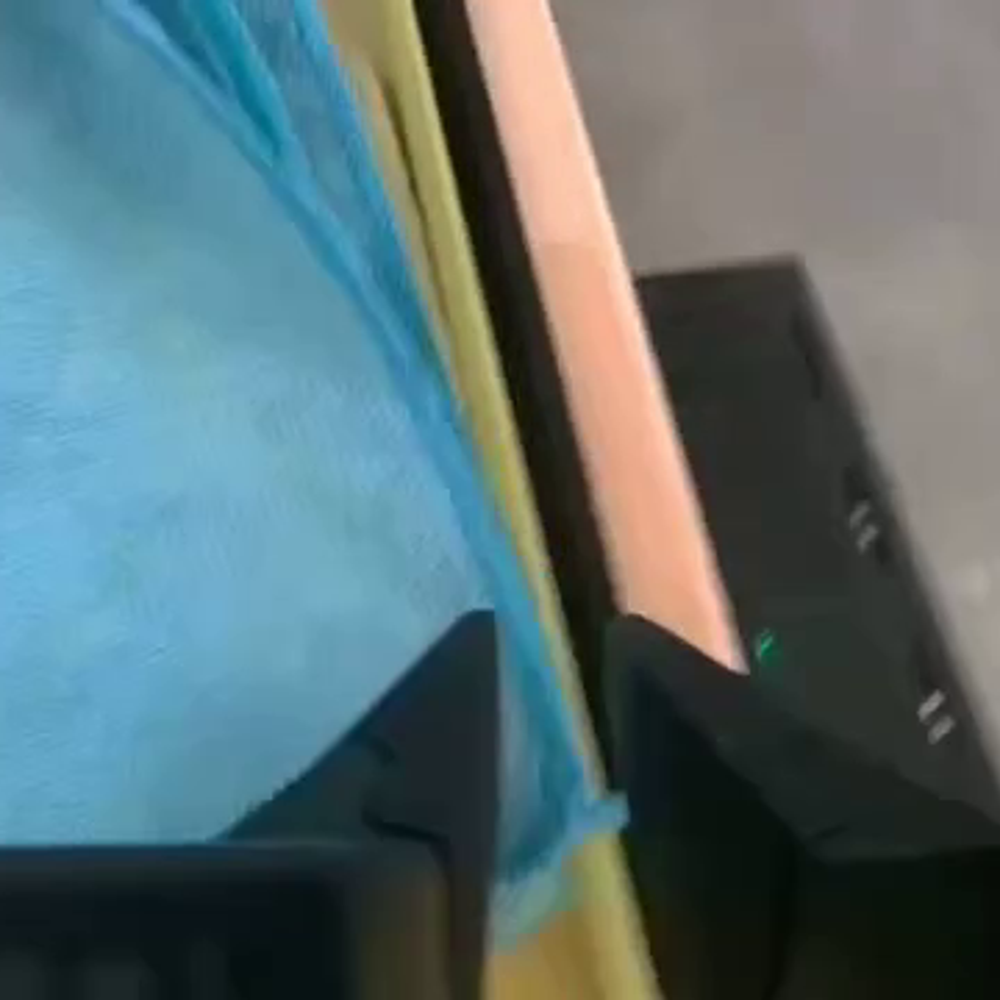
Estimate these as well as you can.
[request] What's the camera's distance to the towel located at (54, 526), in centimetres? No need to be exact. Leave out the unit.
[reply] 14
[request] Which way must you shift to be aligned with the towel: left or right?
[reply] left
